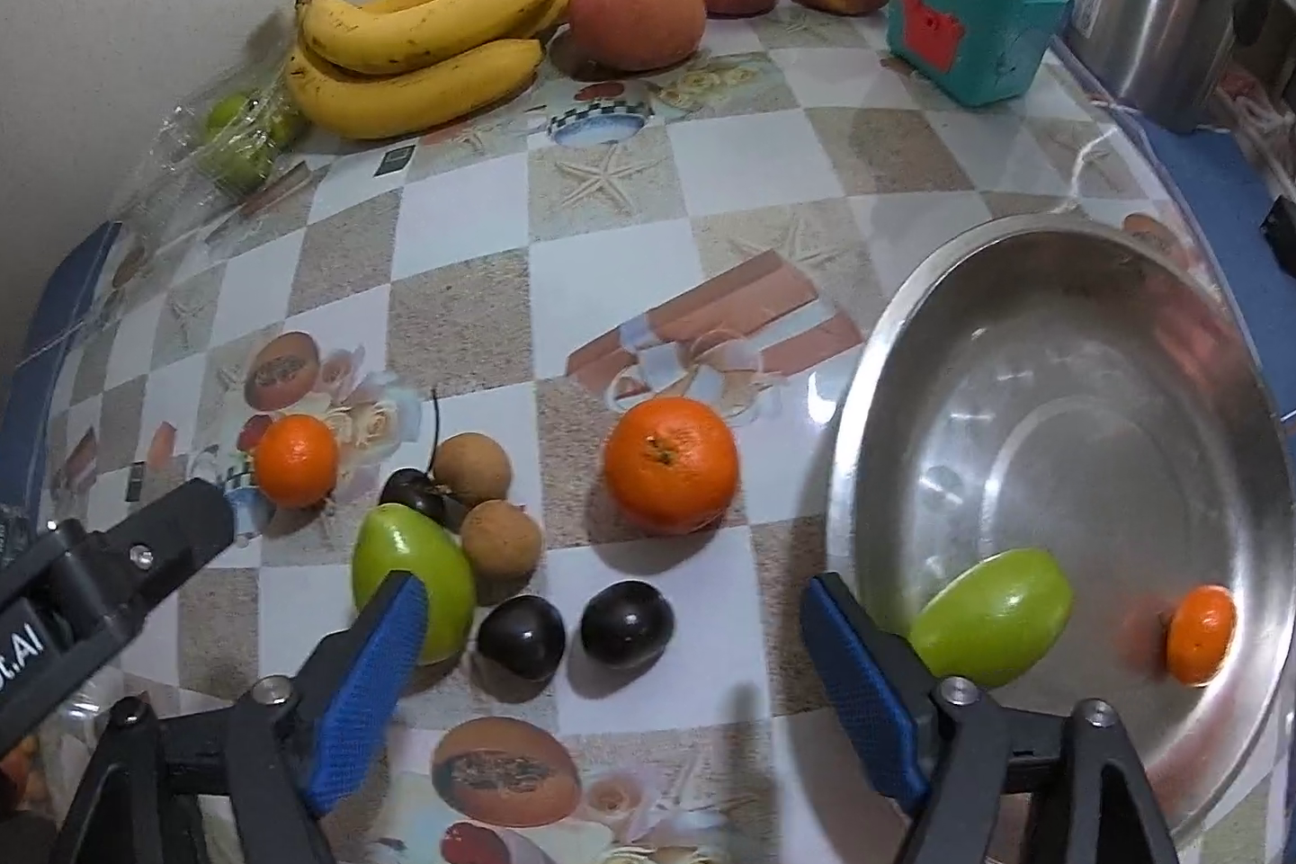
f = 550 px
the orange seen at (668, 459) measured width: 3.7 cm
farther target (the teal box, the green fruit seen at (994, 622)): the teal box
